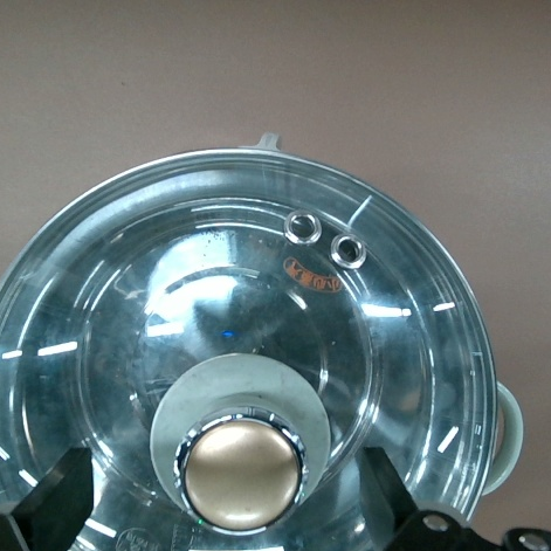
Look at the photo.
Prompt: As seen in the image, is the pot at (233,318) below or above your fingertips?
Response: Above

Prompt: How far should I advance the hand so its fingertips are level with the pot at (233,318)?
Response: 4.7 cm

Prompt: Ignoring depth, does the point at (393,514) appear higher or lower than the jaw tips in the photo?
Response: Lower

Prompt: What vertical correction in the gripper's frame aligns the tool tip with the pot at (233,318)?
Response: Up by 4.3 cm

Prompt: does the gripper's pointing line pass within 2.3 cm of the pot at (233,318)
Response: No

